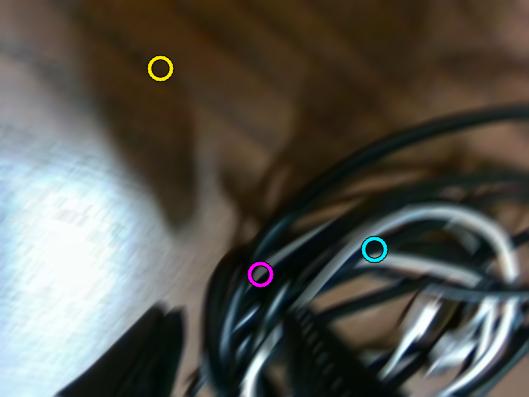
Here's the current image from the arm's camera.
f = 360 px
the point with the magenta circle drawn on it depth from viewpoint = 4 inches
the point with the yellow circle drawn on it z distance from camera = 3 inches
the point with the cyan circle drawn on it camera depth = 4 inches
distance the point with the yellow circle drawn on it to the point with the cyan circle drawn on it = 3 inches
